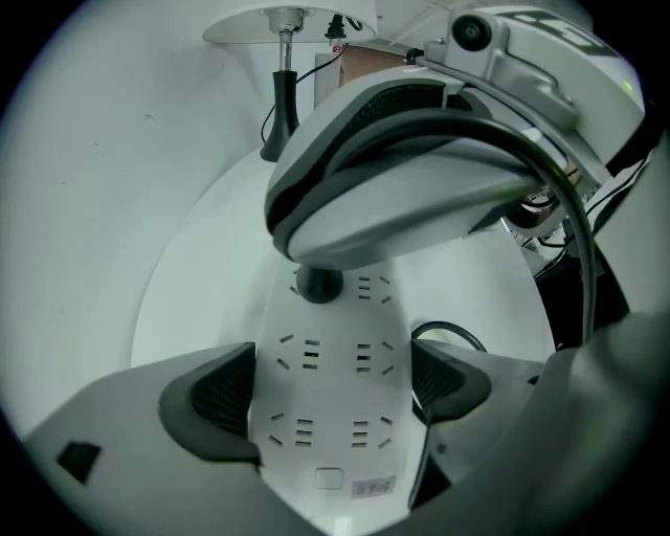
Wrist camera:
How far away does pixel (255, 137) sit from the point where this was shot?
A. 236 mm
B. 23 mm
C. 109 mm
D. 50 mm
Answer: A. 236 mm
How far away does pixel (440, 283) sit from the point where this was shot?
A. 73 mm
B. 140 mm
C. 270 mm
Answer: B. 140 mm
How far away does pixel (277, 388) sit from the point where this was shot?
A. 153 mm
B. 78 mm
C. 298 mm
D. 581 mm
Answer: B. 78 mm
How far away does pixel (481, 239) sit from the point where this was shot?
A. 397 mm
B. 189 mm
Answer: B. 189 mm
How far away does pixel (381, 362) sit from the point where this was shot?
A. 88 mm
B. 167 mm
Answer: A. 88 mm
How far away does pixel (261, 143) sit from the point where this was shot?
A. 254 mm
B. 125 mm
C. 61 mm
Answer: A. 254 mm
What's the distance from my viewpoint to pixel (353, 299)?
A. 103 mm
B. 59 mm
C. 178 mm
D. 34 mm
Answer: A. 103 mm
